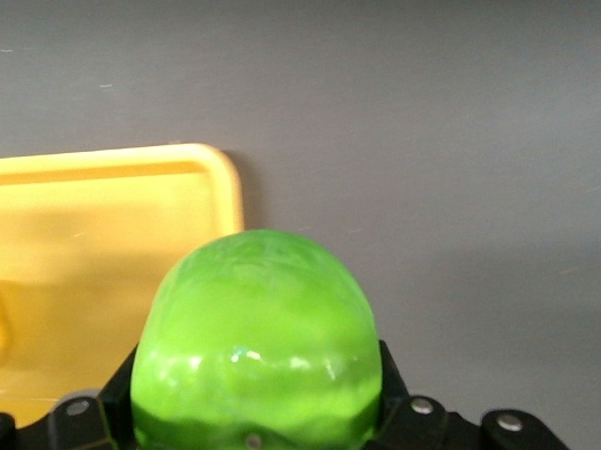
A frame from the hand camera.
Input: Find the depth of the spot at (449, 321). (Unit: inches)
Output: 14.4 in
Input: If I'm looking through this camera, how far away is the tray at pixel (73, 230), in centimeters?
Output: 39.9 cm
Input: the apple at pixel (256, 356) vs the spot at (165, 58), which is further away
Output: The spot at (165, 58)
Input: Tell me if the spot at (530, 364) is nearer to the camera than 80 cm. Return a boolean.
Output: True
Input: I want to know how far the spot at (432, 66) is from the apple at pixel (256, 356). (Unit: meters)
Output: 0.297 m
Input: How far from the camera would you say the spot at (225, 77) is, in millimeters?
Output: 362 mm
